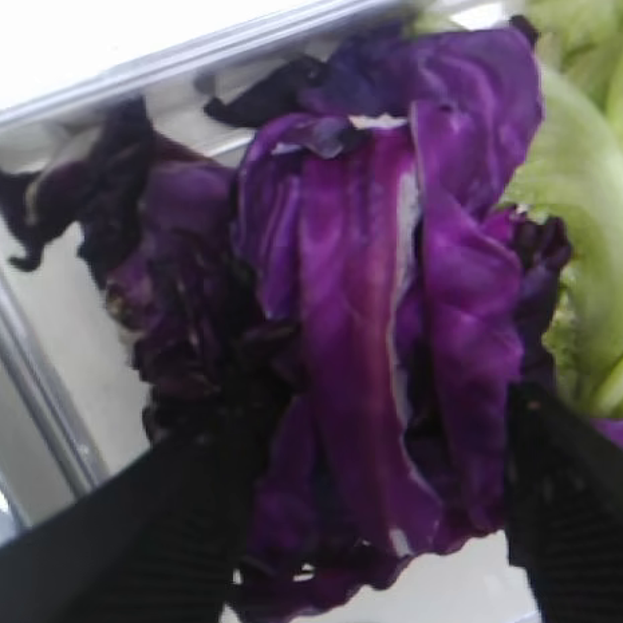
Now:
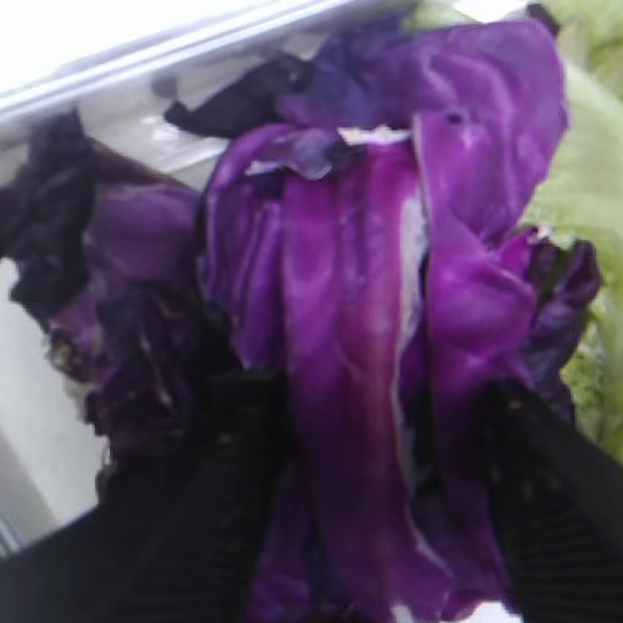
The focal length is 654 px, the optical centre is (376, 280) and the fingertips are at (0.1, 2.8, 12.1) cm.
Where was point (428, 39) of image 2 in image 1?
[423, 43]
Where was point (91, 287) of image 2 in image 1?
[143, 246]
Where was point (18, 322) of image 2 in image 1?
[80, 279]
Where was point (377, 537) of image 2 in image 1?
[374, 465]
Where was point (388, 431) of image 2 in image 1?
[383, 369]
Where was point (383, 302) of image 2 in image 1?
[381, 257]
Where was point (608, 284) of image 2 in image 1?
[578, 257]
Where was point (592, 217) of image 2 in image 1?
[563, 196]
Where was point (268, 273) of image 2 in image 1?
[288, 235]
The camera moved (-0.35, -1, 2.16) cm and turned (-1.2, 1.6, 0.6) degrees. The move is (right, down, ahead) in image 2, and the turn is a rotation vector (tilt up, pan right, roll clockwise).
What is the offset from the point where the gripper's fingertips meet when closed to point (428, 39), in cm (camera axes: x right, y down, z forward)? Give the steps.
Same point in image 1: (423, 43)
Lens distortion: small
With the camera's turn undone = (423, 43) rotated by (1.2, -1.6, -0.6) degrees = (402, 27)
Parallax in x = 402 - 428 = -26 px
Pixels from centre = 402 - 376 = 26 px
Depth = (focal length * move right - pixels from centre * move ahead) / parallax = (654 * (-0.35) - 26 * 2.16) / (-26) = (-228.9 - 56.16) / (-26) = -285.06 / (-26) = 11.0 cm
Right of the camera = (x - centre x) * depth / focal length = (428 - 376) * 11.0 / 654 = 0.9 cm
Down from the camera = (y - centre y) * depth / focal length = (39 - 280) * 11.0 / 654 = -4.1 cm
From the fingertips = (right, down, depth) - fingertips = (0.9, -4.1, 11.0) - (0.1, 2.8, 12.1) = (0.8, -6.9, -1.1) cm
Between the fingers? no
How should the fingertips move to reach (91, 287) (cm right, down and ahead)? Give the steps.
Same point in image 1: (143, 246)
Lens distortion: small
With the camera's turn undone = (143, 246) rotated by (1.2, -1.6, -0.6) degrees = (121, 234)
Parallax in y = 234 - 287 = -53 px
Pixels from centre = 234 - 280 = -46 px
Depth = (focal length * move down - pixels from centre * move ahead) / parallax = (654 * (-1) - (-46) * 2.16) / (-53) = (-654 - (-99.36)) / (-53) = -554.64 / (-53) = 10.5 cm
Right of the camera = (x - centre x) * depth / focal length = (91 - 376) * 10.5 / 654 = -4.6 cm
Down from the camera = (y - centre y) * depth / focal length = (287 - 280) * 10.5 / 654 = 0.1 cm
From the fingertips = (right, down, depth) - fingertips = (-4.6, 0.1, 10.5) - (0.1, 2.8, 12.1) = (-4.7, -2.7, -1.6) cm
Between the fingers? no
